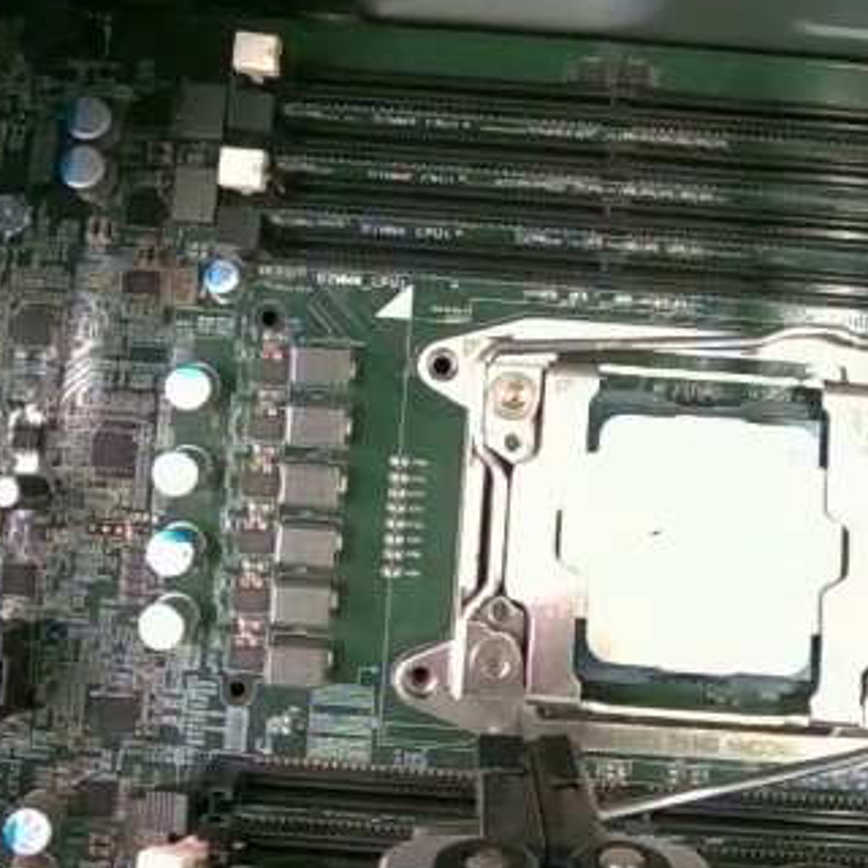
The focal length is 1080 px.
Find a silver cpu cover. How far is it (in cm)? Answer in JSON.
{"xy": [649, 535], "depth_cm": 18.4}
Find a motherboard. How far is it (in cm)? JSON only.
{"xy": [397, 394], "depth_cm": 19.4}
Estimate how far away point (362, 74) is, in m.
0.197
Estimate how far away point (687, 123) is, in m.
0.198
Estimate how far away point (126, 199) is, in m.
0.198
